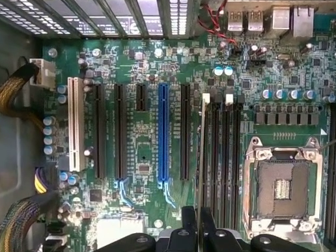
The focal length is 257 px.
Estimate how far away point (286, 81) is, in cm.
24.2
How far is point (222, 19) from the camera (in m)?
0.230
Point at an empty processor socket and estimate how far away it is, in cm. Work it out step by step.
Location: (282, 189)
Opposite edges: (244, 188), (321, 189)
Span in pixels = √((321 - 244)² + (189 - 188)²) = 77 px
Actual span ≈ 7.6 cm
Depth = focal length × actual span / span in pixels = 257 × 7.6 / 77 = 25.4 cm
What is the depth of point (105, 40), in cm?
24.1
